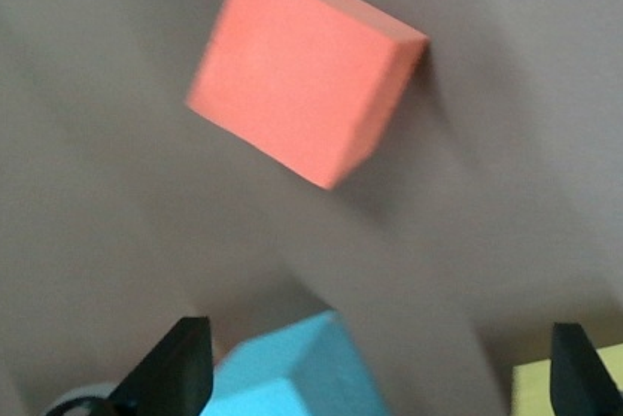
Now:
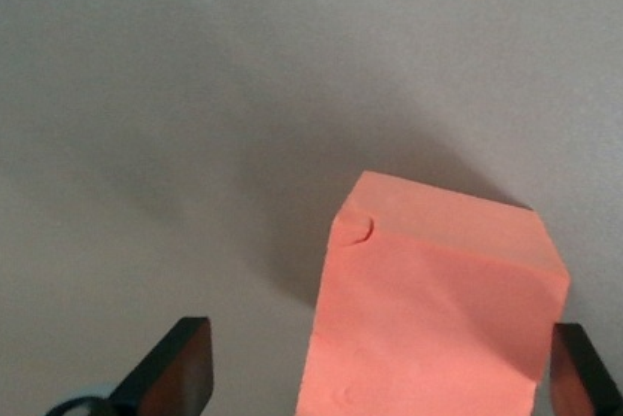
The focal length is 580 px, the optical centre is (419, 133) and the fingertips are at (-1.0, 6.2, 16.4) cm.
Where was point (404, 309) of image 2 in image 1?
[281, 35]
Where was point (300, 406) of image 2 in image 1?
[190, 95]
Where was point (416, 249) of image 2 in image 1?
out of view
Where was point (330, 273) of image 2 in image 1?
out of view
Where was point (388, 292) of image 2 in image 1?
[270, 21]
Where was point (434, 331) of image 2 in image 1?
[298, 52]
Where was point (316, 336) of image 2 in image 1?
[212, 43]
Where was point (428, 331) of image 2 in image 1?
[294, 52]
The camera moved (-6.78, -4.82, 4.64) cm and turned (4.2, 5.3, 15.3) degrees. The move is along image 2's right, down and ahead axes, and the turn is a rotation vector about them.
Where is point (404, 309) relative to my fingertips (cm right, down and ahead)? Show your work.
Same point in image 1: (281, 35)
Lens distortion: small
Without the rotation = (281, 35) rotated by (-4.2, -5.3, -15.3) degrees = (209, 123)
Parallax in x = 209 - 404 = -195 px
Pixels from centre = 209 - 419 = -210 px
Depth = (focal length · move right - pixels from centre · move ahead) / parallax = (580 · (-6.78) - (-210) · 4.64) / (-195) = (-3932.4 - (-974.4)) / (-195) = -2958 / (-195) = 15.2 cm
Right of the camera = (x - centre x) · depth / focal length = (404 - 419) · 15.2 / 580 = -0.4 cm
Down from the camera = (y - centre y) · depth / focal length = (309 - 133) · 15.2 / 580 = 4.6 cm
From the fingertips = (right, down, depth) - fingertips = (-0.4, 4.6, 15.2) - (-1.0, 6.2, 16.4) = (0.6, -1.6, -1.2) cm
Between the fingers? maybe
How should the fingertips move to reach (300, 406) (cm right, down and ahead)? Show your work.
Same point in image 1: (190, 95)
Lens distortion: small
Without the rotation = (190, 95) rotated by (-4.2, -5.3, -15.3) degrees = (129, 208)
Parallax in y = 208 - 406 = -198 px
Pixels from centre = 208 - 133 = 75 px
Depth = (focal length · move down - pixels from centre · move ahead) / parallax = (580 · (-4.82) - 75 · 4.64) / (-198) = (-2795.6 - 348) / (-198) = -3143.6 / (-198) = 15.9 cm
Right of the camera = (x - centre x) · depth / focal length = (300 - 419) · 15.9 / 580 = -3.3 cm
Down from the camera = (y - centre y) · depth / focal length = (406 - 133) · 15.9 / 580 = 7.5 cm
From the fingertips = (right, down, depth) - fingertips = (-3.3, 7.5, 15.9) - (-1.0, 6.2, 16.4) = (-2.3, 1.3, -0.5) cm
Between the fingers? maybe
